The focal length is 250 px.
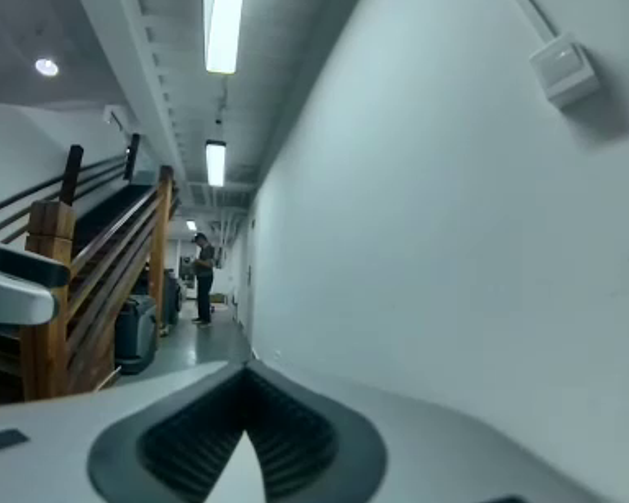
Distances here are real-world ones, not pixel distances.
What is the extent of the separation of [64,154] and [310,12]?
3.379 meters

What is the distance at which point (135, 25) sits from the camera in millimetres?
872

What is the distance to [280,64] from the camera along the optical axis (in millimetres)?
1602

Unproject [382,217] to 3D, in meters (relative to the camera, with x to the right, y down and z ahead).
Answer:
(0.214, -0.105, 0.782)

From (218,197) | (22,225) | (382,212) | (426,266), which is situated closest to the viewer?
(426,266)

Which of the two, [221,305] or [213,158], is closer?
[213,158]

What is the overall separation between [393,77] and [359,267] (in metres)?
0.638

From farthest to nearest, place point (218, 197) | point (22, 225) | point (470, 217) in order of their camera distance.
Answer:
point (218, 197)
point (22, 225)
point (470, 217)

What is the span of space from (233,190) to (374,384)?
372.4 cm

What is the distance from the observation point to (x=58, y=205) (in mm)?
666

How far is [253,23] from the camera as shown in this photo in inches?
47.19

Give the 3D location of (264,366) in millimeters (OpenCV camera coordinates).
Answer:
(-20, 51, 103)

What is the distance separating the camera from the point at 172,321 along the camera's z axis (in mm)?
3534

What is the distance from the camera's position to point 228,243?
4316 mm

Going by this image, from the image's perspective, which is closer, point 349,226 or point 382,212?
point 382,212

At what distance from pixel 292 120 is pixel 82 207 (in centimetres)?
333.6

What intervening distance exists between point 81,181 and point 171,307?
239.9 cm

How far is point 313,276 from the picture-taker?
1311mm

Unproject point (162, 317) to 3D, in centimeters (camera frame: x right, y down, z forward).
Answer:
(-211.4, 98.2, 303.1)

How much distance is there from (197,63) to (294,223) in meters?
1.461

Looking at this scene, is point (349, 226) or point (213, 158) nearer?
point (349, 226)

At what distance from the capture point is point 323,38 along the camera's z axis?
1.194 metres

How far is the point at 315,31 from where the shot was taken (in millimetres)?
1297
